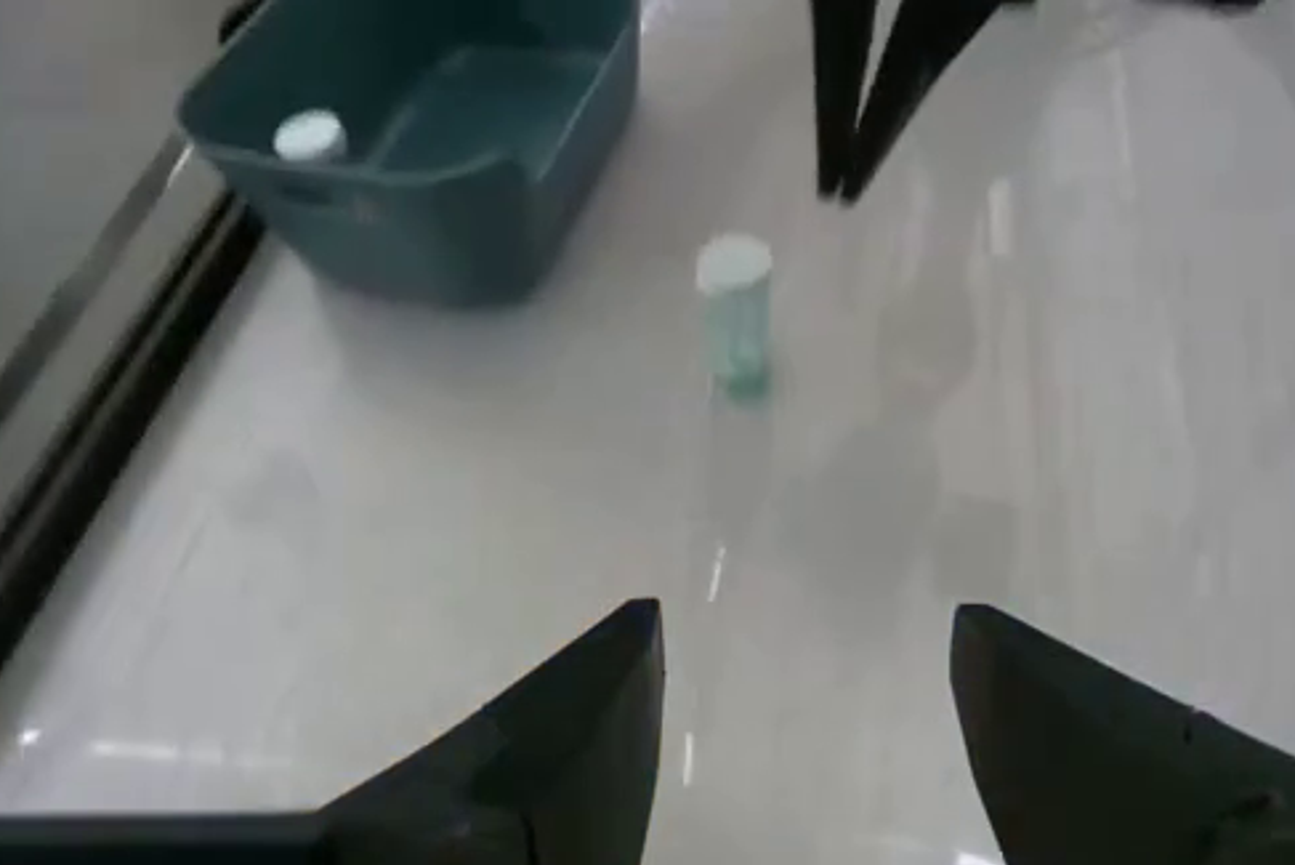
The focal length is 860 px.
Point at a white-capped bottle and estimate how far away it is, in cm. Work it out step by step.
Location: (735, 315)
Endpoints: (702, 313), (768, 314)
Apparent size = sqrt((768 - 702)^2 + (314 - 313)^2) = 66 px
Physical size: about 2.4 cm
Distance = focal length * physical size / apparent size = 860 * 2.4 / 66 = 31.3 cm
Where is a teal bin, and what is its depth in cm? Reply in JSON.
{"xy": [421, 134], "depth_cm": 43.3}
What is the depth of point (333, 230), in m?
0.340
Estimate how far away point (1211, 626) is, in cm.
28.3
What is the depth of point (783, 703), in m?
0.277
